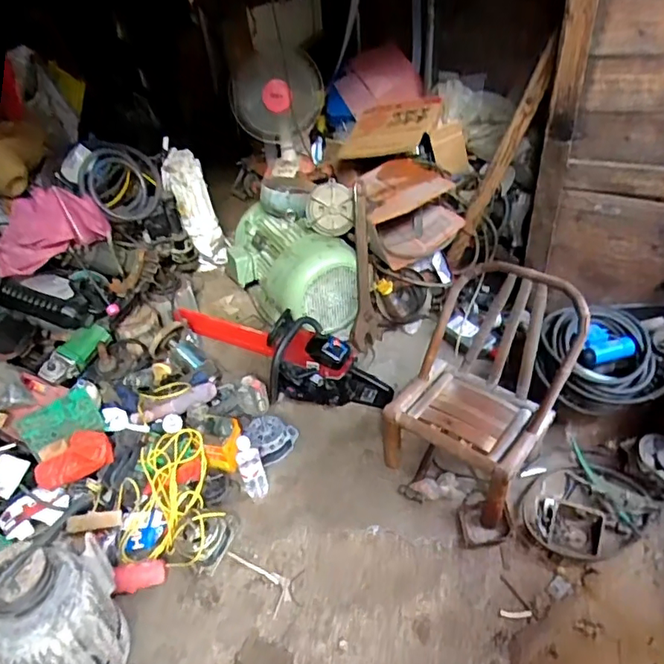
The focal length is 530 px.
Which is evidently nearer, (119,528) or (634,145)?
(634,145)

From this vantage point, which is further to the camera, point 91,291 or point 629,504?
point 91,291

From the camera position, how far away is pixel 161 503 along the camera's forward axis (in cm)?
128.4

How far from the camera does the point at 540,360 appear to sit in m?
1.288

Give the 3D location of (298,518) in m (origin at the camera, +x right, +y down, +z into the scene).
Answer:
(-0.081, 0.455, 1.302)

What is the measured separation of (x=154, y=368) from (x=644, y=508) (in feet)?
4.134

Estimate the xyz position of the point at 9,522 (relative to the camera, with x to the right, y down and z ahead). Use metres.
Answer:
(-0.724, 0.426, 1.196)

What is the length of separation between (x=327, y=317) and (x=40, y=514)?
0.867m

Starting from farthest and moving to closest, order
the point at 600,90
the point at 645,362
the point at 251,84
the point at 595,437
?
the point at 251,84 → the point at 595,437 → the point at 645,362 → the point at 600,90

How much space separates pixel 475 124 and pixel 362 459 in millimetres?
869

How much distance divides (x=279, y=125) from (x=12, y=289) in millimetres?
798

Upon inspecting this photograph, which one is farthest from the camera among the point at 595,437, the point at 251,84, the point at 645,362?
the point at 251,84

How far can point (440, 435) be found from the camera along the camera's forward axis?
1.236 meters

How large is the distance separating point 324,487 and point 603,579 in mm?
647

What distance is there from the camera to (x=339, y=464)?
1359mm

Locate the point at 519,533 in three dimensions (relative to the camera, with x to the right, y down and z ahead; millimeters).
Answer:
(435, 466, 1234)

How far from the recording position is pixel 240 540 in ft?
4.176

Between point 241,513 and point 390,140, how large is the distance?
1.003 meters

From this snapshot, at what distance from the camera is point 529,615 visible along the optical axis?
1132 mm

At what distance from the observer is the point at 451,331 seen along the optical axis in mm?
1535

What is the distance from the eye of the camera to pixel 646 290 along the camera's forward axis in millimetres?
1319

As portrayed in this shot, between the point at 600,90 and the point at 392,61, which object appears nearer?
the point at 600,90

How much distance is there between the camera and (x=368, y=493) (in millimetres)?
1329
